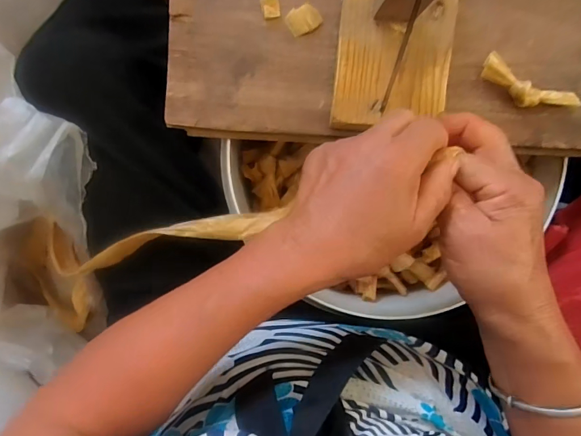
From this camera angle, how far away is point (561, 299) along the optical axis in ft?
1.197

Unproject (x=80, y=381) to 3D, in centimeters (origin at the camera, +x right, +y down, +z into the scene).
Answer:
(-13.1, 10.2, 24.2)

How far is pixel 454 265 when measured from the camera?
0.840ft

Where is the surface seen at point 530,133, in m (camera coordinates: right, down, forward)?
(0.199, -0.069, 0.354)

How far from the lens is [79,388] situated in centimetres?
24.0

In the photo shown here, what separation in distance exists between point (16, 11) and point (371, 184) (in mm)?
373

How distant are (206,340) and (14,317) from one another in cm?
30.8

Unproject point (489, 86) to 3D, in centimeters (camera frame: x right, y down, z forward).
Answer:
(16.4, -10.9, 35.3)

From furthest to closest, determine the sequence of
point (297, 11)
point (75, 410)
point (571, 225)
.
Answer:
point (571, 225) → point (297, 11) → point (75, 410)

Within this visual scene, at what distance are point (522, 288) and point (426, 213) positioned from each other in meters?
0.069

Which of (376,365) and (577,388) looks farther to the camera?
(376,365)

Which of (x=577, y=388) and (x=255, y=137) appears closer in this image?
(x=577, y=388)

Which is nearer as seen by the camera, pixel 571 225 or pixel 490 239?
pixel 490 239

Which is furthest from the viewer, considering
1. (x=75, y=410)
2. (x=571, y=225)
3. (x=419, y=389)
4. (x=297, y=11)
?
(x=571, y=225)

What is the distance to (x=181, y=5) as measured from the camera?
34.8cm

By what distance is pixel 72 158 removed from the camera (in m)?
0.336

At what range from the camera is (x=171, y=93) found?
348 mm

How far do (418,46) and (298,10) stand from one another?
0.103 metres

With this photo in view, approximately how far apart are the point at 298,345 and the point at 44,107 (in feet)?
0.922

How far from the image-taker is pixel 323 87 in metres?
0.352

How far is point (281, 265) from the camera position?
0.237 metres

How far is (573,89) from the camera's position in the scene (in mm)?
352

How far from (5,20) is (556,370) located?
50.8 cm
